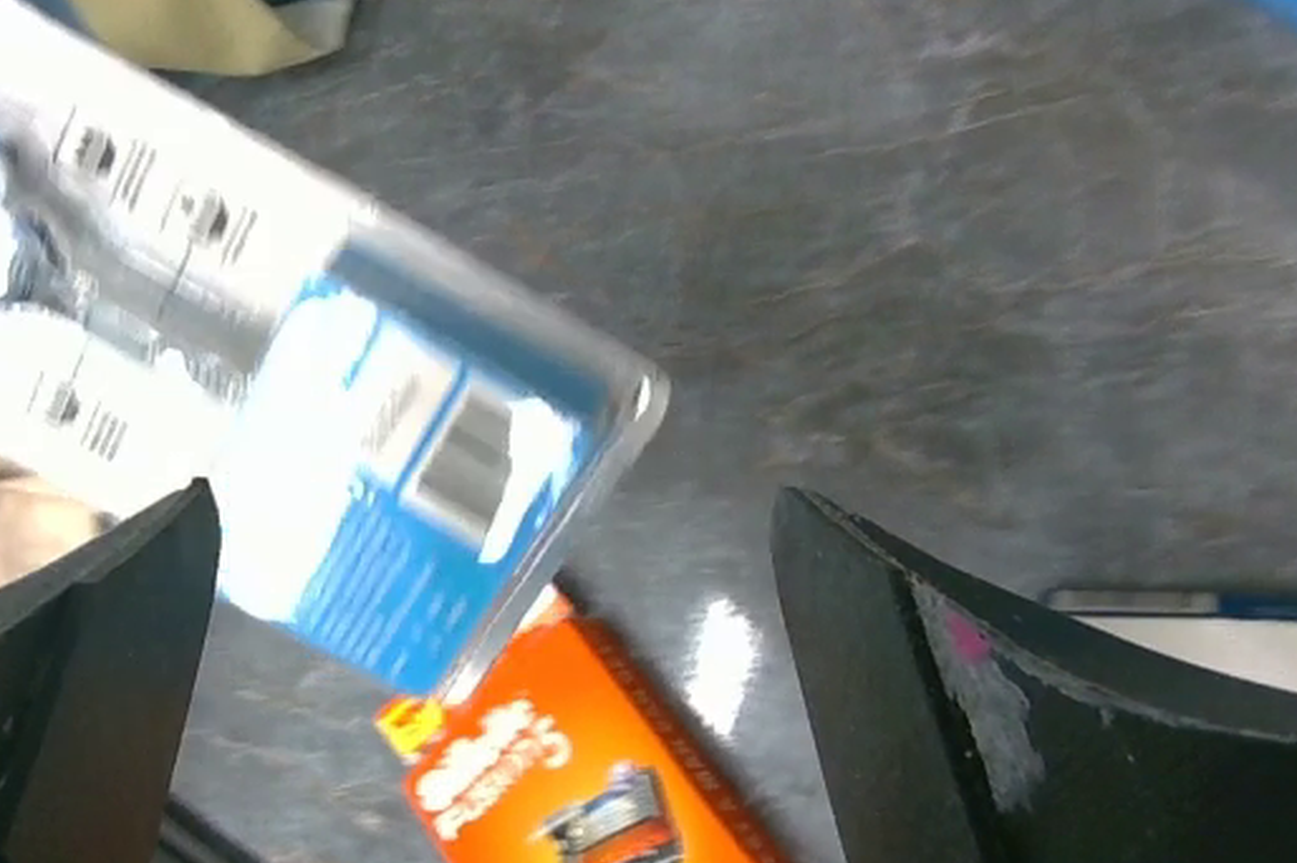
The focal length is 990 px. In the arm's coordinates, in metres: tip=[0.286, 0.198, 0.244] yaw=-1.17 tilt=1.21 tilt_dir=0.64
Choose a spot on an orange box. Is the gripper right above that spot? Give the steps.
Orange box: pixel (599, 844)
Spot straight below the gripper: (859, 588)
Gap right in the picture ≈ -0.093 m
Gap up in the picture ≈ -0.086 m
Picture right, in the arm's axes = (cos(yaw), sin(yaw)) = (cos(-1.17), sin(-1.17)) = (0.390, -0.921)
Picture up, in the arm's axes = (-sin(yaw), cos(yaw)) = (0.921, 0.390)
Move = gap right · picture right + gap up · picture up = -0.093 · (0.390, -0.921) + (-0.086) · (0.921, 0.390) = (-0.115, 0.052) m
Goal = tip + move = (0.286, 0.198) + (-0.115, 0.052) = (0.171, 0.250) m
Distance to move = √((-0.115)² + 0.052²) = 0.126 m
Lined up (within 0.02 m)? 0.126 ≥ 0.02, so no
